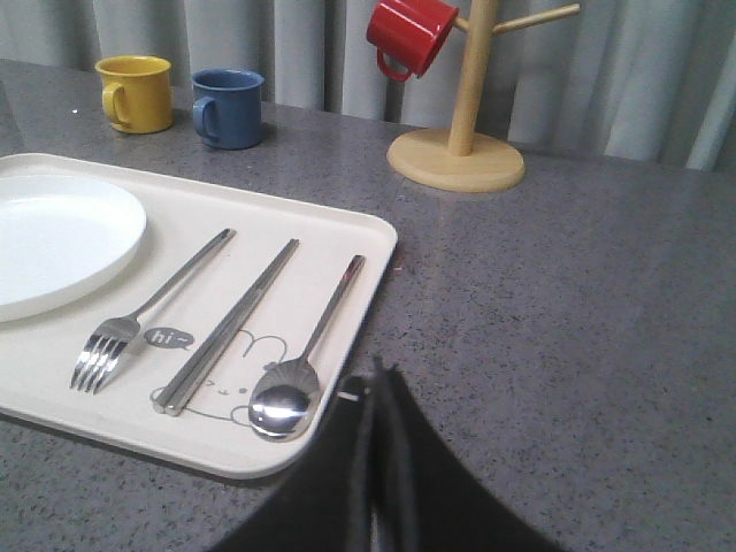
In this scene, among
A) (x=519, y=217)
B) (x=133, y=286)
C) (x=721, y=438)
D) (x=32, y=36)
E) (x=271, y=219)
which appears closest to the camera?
(x=721, y=438)

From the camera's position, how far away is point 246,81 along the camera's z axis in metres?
0.622

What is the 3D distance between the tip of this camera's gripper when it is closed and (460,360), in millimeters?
251

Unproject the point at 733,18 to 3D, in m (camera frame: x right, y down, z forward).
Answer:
(0.382, -0.253, 0.590)

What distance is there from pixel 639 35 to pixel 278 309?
50.6 centimetres

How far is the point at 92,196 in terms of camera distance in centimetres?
47.2

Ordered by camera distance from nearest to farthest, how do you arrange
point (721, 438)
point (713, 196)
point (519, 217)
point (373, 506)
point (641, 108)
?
1. point (373, 506)
2. point (721, 438)
3. point (519, 217)
4. point (713, 196)
5. point (641, 108)

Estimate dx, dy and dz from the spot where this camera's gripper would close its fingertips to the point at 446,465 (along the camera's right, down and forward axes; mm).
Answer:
(8, -4, -37)

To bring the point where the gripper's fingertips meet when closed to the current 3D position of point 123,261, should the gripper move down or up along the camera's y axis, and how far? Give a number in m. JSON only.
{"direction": "up", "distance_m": 0.033}

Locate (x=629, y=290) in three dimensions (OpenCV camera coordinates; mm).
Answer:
(205, 21, 441)

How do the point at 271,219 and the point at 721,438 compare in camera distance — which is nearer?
the point at 721,438

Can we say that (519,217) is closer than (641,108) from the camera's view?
Yes

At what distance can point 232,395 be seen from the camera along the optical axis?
12.64 inches

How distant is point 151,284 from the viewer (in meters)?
0.399

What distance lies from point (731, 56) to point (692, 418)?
17.73 inches

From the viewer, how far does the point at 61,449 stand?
0.286 metres

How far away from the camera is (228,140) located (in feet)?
2.005

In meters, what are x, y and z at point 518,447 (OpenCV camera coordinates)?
(0.082, 0.099, 0.305)

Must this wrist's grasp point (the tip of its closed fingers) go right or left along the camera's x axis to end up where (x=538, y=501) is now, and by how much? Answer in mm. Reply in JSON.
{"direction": "right", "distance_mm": 82}

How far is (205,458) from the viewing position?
0.915 feet

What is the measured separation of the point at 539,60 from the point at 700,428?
0.460 meters

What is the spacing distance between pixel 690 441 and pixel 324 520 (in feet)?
1.050

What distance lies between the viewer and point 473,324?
0.390 m

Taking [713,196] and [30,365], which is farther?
[713,196]

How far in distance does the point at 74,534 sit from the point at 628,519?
0.255m

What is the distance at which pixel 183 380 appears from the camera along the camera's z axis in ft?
1.070

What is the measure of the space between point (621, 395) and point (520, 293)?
10.6cm
